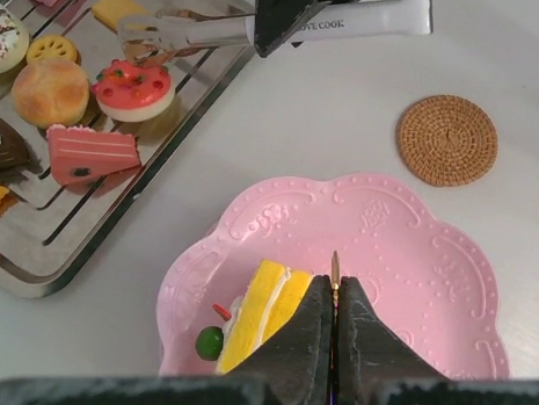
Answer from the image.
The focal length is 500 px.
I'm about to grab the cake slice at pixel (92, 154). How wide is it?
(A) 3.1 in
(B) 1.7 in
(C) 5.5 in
B
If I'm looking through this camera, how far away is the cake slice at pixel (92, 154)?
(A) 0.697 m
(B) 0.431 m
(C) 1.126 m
B
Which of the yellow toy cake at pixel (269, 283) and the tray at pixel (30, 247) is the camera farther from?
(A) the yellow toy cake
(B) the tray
B
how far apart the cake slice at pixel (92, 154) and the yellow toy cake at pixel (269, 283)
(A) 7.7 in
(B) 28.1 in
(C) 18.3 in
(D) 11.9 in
D
